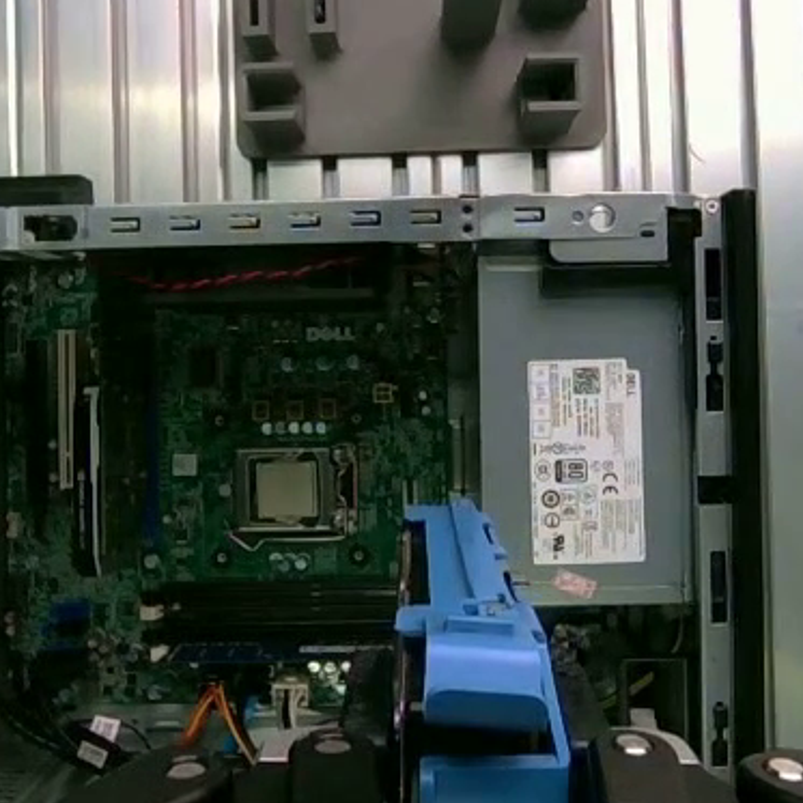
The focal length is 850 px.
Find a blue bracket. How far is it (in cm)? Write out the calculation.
Position in the image: (487, 664)
Endpoints: (422, 687), (551, 673)
Size in the image = √((551 − 422)² + (687 − 673)²) = 130 px
Real size ≈ 1.9 cm
Depth = focal length × real size / size in the image = 850 × 1.9 / 130 = 12.4 cm
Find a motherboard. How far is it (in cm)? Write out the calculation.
Position in the image: (229, 431)
Endpoints: (6, 483), (452, 473)
Size in the image = √((452 − 6)² + (483 − 473)²) = 446 px
Real size ≈ 24.5 cm
Depth = focal length × real size / size in the image = 850 × 24.5 / 446 = 46.7 cm
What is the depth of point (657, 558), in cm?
32.1
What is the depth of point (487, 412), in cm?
32.4
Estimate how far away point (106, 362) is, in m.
0.403
